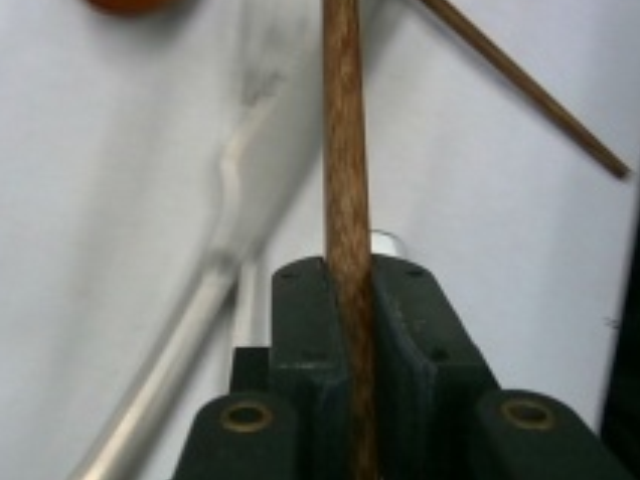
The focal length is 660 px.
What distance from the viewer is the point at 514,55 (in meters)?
0.241

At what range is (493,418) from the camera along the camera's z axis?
0.071m

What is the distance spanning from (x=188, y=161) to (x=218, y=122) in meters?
0.017

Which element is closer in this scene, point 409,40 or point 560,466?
point 560,466

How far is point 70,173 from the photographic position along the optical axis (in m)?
0.206

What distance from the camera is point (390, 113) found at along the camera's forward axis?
8.95 inches

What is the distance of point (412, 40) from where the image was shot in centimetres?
23.8

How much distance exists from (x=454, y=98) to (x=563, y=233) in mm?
59

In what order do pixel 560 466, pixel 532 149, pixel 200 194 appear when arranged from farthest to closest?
pixel 532 149, pixel 200 194, pixel 560 466

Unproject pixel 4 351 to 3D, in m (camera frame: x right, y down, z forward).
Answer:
(-0.093, 0.033, 0.187)

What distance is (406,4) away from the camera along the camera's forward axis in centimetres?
24.2

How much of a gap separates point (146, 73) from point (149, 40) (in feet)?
0.042

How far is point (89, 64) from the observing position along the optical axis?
218mm

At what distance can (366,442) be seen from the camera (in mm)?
90

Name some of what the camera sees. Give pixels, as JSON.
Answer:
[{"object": "thin brown wooden chopstick", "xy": [345, 131]}]

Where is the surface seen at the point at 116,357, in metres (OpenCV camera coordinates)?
(-0.061, 0.035, 0.191)

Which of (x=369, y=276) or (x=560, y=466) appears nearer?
(x=560, y=466)

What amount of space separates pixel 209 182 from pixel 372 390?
0.432 feet
